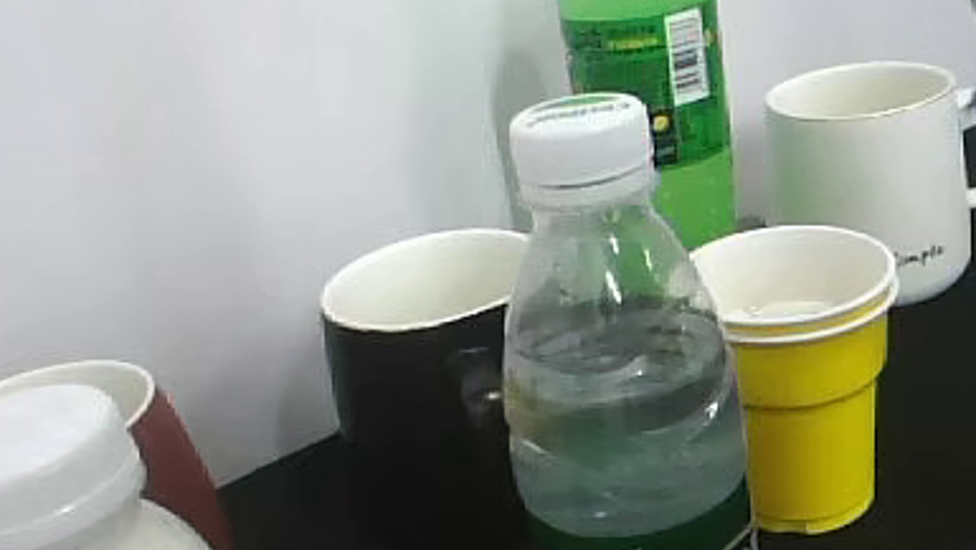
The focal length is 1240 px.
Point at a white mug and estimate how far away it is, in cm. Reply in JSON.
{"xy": [868, 158], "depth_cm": 53.1}
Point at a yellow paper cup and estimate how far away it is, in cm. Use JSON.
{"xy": [799, 292], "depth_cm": 43.2}
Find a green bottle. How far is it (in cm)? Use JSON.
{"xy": [637, 6], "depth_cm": 45.9}
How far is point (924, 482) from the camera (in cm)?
42.5
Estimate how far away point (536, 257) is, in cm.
28.8
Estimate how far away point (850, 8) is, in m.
0.647
